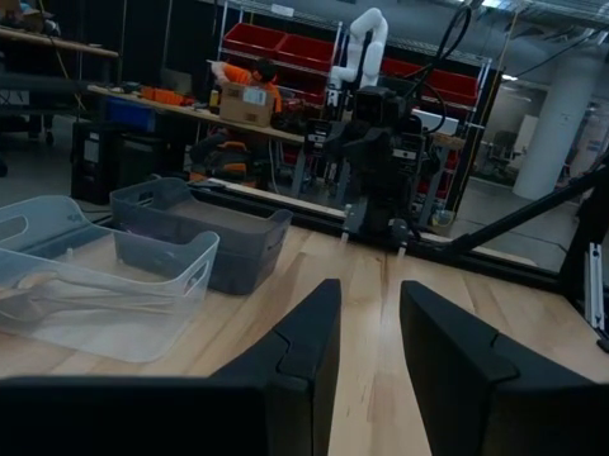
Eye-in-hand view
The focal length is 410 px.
<question>Between pixel x=529, y=175 and pixel x=34, y=200, how far is it?
(A) 3.29 m (B) 8.27 m (C) 13.10 m (D) 5.22 m</question>
<answer>D</answer>
<question>how far away is pixel x=287, y=62 from pixel x=229, y=138
(A) 2.20 m (B) 1.15 m (C) 0.61 m</question>
<answer>B</answer>
<question>Depth estimate for pixel x=529, y=175, please.
(A) 4.69 m (B) 8.27 m</question>
<answer>A</answer>
<question>How far is pixel x=157, y=46 from where the picture was taken?
(A) 5.81 m (B) 3.79 m (C) 8.92 m</question>
<answer>B</answer>
<question>Can you tell if pixel x=270, y=164 is closer to the camera than pixel x=34, y=200?
(A) Yes (B) No</question>
<answer>B</answer>
